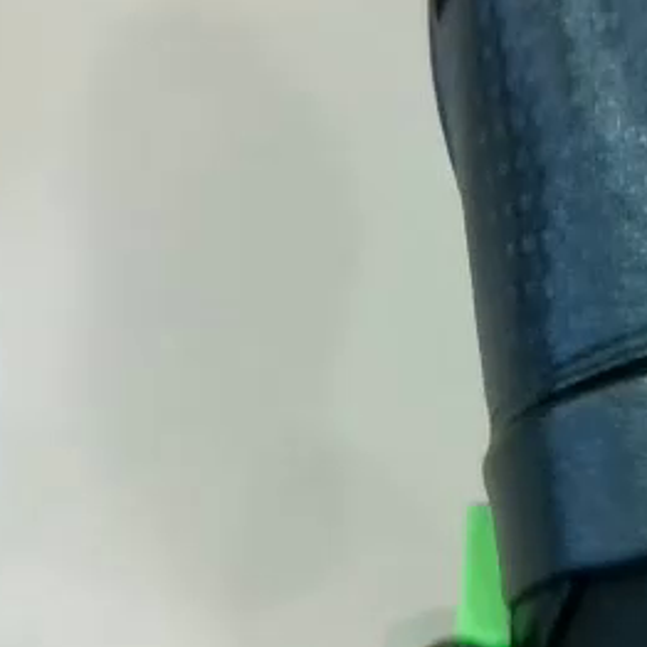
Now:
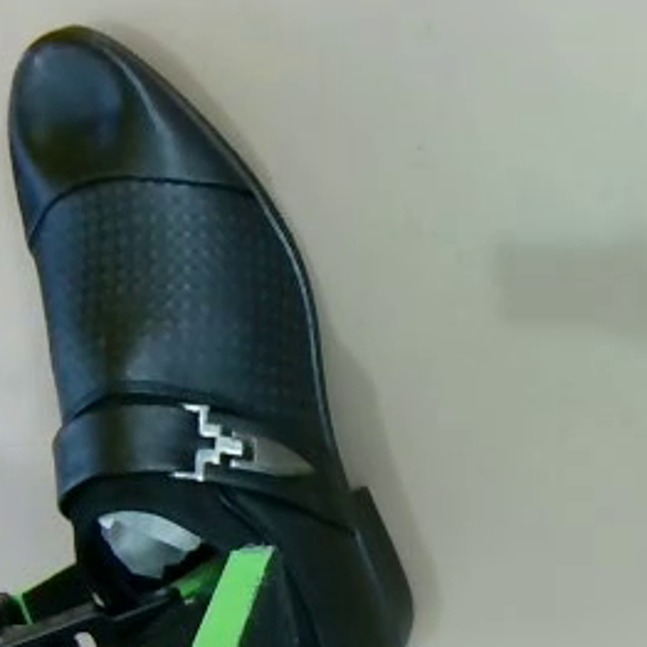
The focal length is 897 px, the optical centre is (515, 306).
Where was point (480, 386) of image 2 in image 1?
[406, 341]
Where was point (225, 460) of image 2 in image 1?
moved
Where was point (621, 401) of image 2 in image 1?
hidden
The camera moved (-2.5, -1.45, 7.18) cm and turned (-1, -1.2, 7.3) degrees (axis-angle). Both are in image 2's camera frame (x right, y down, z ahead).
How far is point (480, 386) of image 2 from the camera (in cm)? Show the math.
Match in image 1: (406, 341)
Lens distortion: small
Without the rotation = (406, 341) rotated by (1, 1.2, -7.3) degrees = (429, 338)
Shift in x = 429 − 480 = -51 px
Pixels from centre = 429 − 515 = -86 px
Depth = (focal length × move right − pixels from centre × move ahead) ÷ shift = (897 × (-2.5) − (-86) × 7.18) ÷ (-51) = (-2242.5 − (-617.48)) ÷ (-51) = -1625.02 ÷ (-51) = 31.9 cm
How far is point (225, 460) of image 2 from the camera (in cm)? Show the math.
Match in image 1: it moved, so can't triangulate
Estimated depth ≈ 25.3 cm
